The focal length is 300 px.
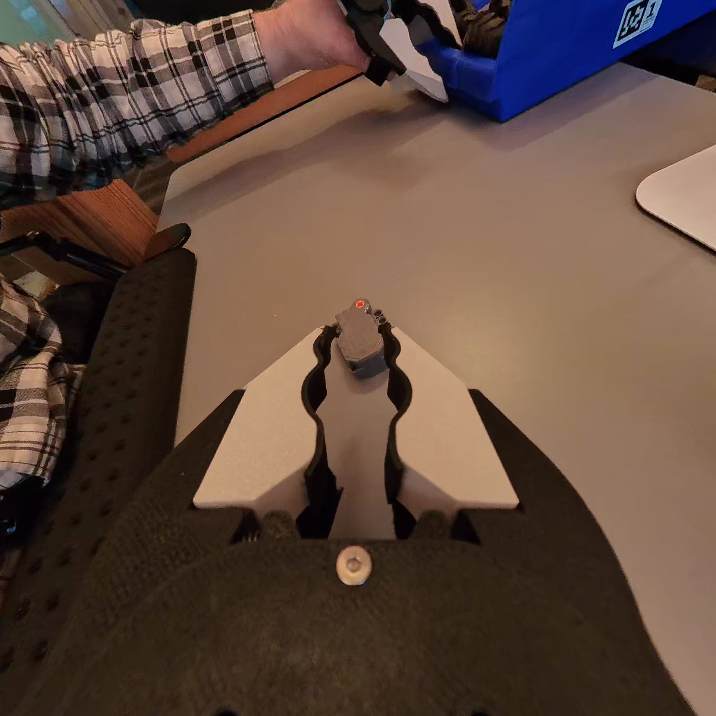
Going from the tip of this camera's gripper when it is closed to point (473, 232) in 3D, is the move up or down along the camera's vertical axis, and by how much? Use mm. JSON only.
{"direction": "up", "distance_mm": 89}

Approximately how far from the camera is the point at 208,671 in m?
0.04

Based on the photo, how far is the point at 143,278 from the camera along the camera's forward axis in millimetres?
335

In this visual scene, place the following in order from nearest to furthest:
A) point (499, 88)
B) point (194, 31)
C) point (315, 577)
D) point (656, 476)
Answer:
point (315, 577)
point (656, 476)
point (499, 88)
point (194, 31)

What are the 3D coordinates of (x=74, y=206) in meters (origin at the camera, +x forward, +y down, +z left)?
(0.485, -0.244, 0.457)

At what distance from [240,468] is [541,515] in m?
0.07

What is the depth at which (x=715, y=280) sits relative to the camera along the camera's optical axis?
0.17 m

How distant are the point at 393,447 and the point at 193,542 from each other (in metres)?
0.05

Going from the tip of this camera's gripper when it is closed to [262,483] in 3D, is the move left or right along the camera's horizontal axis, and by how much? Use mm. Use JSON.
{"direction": "left", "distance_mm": 21}

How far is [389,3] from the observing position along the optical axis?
318 millimetres

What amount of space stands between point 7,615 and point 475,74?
0.55 meters

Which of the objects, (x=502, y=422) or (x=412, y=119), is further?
(x=412, y=119)

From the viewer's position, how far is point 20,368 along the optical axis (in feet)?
0.73

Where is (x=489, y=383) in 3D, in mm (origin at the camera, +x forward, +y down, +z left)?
(182, 15, -79)

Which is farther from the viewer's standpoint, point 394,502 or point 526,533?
point 394,502

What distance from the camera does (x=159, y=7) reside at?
741mm

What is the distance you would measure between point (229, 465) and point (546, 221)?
271mm

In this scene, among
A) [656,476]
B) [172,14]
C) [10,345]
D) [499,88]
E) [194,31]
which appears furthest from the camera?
[172,14]

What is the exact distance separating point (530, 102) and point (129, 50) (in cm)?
42.4

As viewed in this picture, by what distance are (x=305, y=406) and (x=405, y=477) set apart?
0.03 meters

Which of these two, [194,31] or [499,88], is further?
[194,31]

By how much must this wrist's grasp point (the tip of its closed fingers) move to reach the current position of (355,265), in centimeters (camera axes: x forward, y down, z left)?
(11.9, -6.8, 0.3)

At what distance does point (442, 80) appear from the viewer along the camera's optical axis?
33.8 cm

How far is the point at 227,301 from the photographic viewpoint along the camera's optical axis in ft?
0.99

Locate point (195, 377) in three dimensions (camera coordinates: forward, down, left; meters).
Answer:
(0.259, 0.017, 0.140)

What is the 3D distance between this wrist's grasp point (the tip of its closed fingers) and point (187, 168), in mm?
583

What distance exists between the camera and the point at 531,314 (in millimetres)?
196
